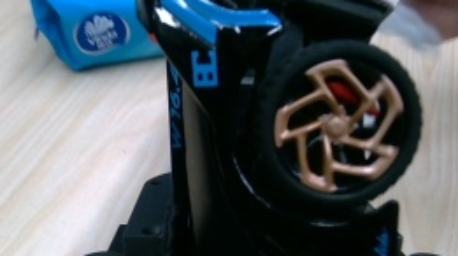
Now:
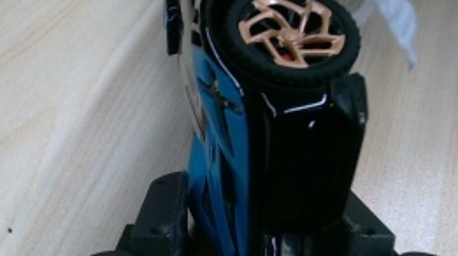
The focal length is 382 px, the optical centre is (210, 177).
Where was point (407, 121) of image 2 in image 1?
hidden
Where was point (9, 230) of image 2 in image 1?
out of view
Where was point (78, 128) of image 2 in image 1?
out of view
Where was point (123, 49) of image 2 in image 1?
[123, 202]
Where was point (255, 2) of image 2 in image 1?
moved
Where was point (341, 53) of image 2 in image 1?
on the gripper
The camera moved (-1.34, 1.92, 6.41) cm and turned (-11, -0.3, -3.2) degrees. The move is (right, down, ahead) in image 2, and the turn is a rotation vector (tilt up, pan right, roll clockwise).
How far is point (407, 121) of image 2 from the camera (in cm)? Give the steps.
Match in image 1: hidden, so can't triangulate
Depth by eye ≈ 13.2 cm
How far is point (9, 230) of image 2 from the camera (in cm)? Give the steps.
Match in image 1: out of view, so can't triangulate
Depth by eye ≈ 11.2 cm
